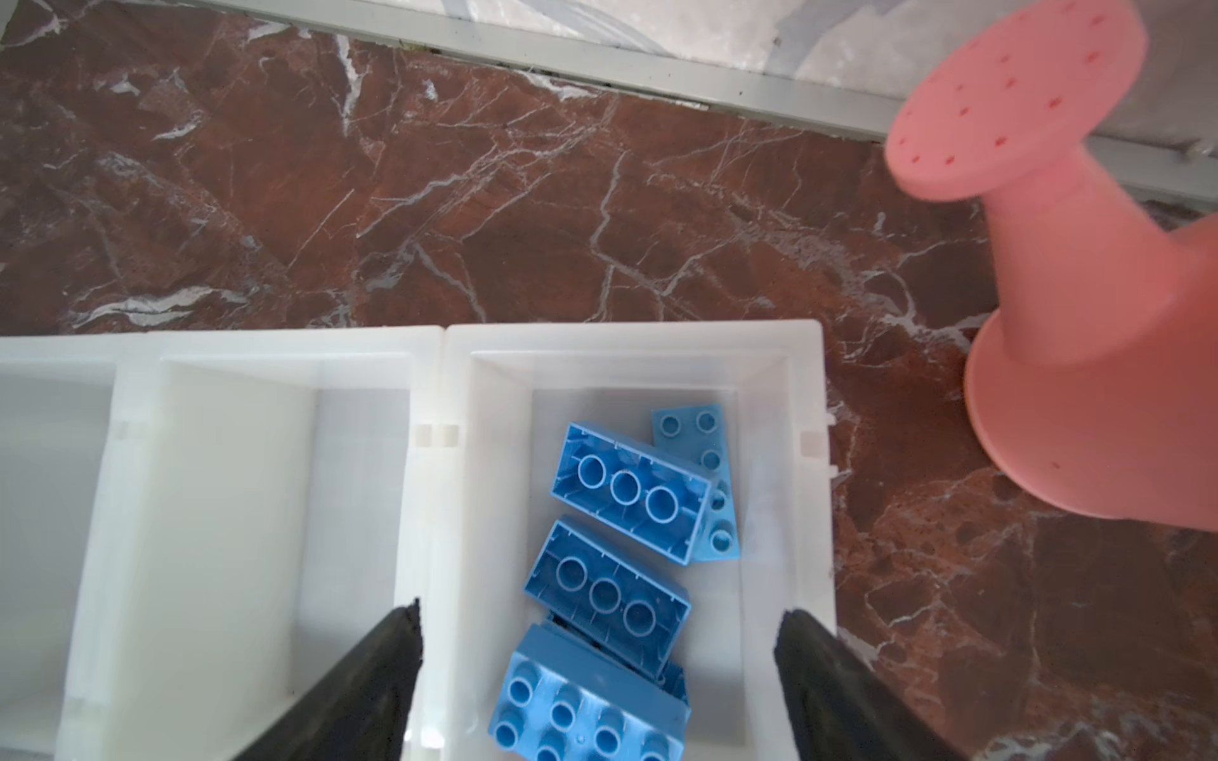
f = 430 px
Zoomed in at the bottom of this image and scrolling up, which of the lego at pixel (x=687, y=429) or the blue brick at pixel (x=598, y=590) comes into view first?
the blue brick
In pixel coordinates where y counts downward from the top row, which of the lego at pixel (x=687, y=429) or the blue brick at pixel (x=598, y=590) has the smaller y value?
the lego
